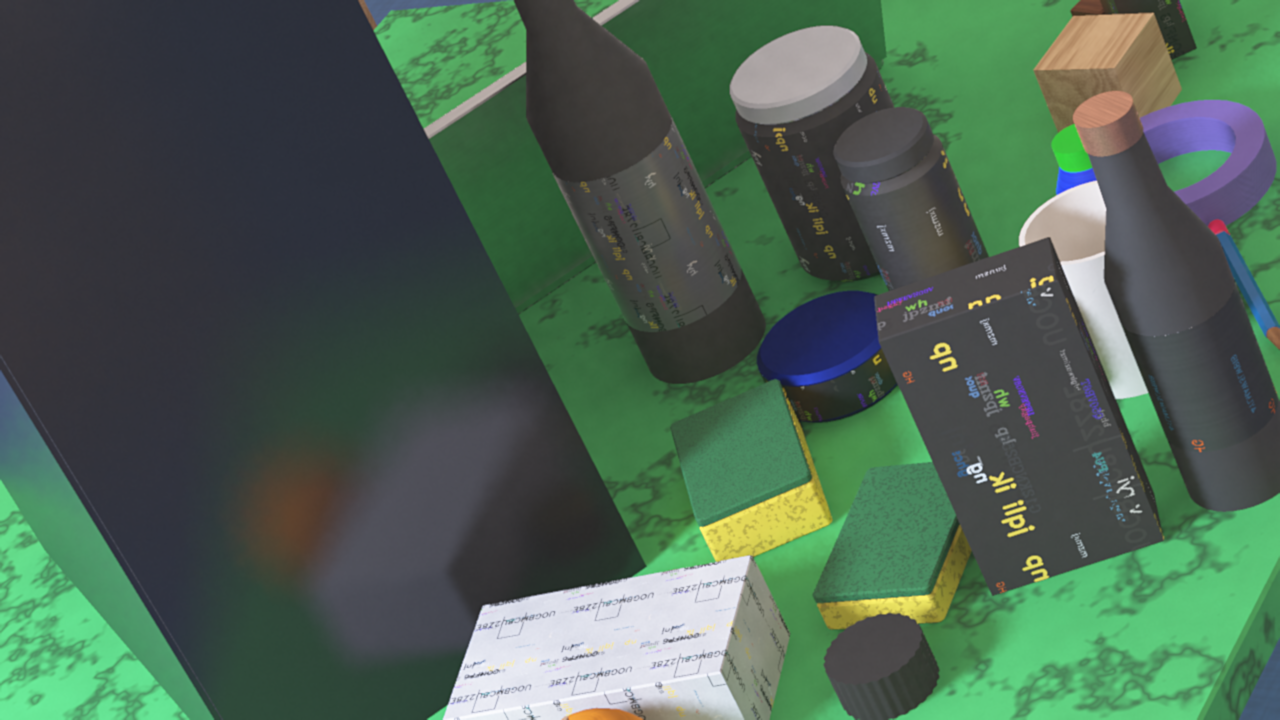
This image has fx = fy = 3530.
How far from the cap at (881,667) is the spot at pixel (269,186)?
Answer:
0.39 metres
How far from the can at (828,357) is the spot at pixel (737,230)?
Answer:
0.24 metres
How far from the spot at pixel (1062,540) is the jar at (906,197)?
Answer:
0.27 metres
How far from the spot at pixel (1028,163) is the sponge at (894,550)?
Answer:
0.39 metres
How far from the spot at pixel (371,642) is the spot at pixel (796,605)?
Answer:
0.23 metres
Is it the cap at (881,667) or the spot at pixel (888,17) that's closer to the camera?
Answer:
The cap at (881,667)
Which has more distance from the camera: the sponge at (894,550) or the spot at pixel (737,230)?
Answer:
The spot at pixel (737,230)
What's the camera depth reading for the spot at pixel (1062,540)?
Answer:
1.79 metres
